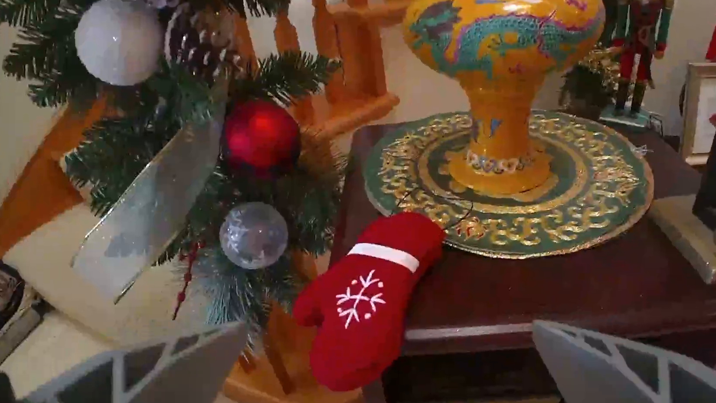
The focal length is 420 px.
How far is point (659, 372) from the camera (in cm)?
7.2
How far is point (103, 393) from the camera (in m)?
0.07
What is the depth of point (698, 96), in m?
0.97
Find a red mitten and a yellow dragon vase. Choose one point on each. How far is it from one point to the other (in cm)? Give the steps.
Red mitten: at (356, 302), depth ~ 24.5 cm
Yellow dragon vase: at (507, 21), depth ~ 25.2 cm
Gap in the image plane ~ 19.3 cm
Depth gap = 25.2 - 24.5 = 0.7 cm
Total distance = sqrt(gap in the image plane**2 + depth gap**2) = sqrt(19.3**2 + 0.7**2) = 19.3 cm
